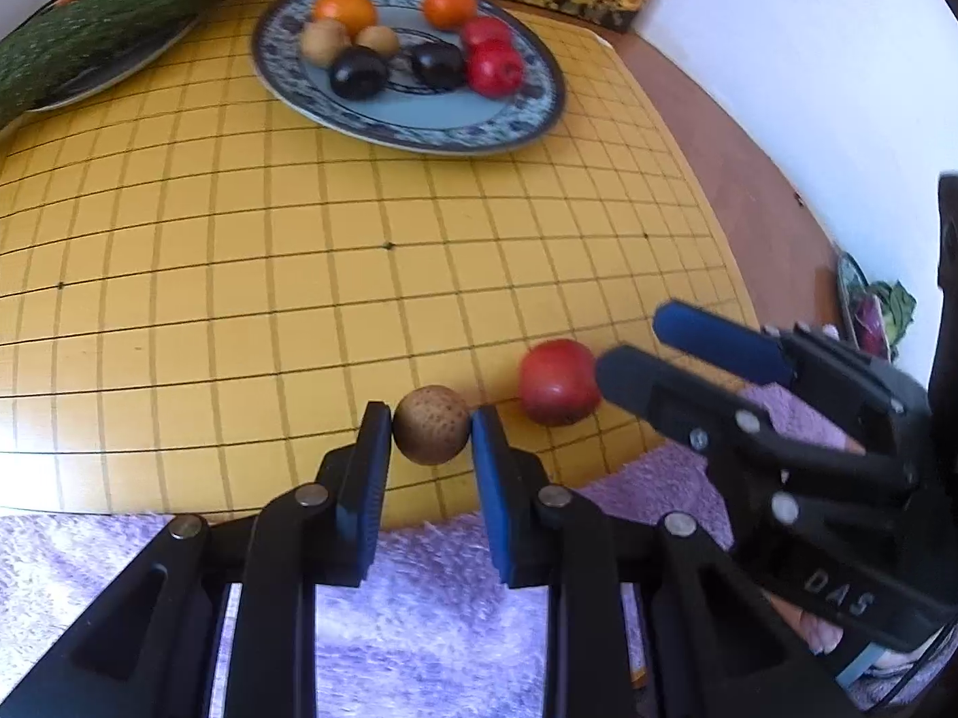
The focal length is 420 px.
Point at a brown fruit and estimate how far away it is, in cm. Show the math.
Pixel: (431, 425)
Edges: (431, 385), (431, 464)
Size in the image = 464 - 385 = 79 px
Physical size: about 2.3 cm
Depth = focal length * physical size / size in the image = 420 * 2.3 / 79 = 12.2 cm
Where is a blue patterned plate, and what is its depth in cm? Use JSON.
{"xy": [411, 115], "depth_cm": 18.6}
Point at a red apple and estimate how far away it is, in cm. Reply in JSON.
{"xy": [559, 391], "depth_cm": 13.0}
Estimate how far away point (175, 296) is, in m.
0.135
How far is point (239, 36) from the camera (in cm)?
19.2
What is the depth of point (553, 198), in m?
0.195
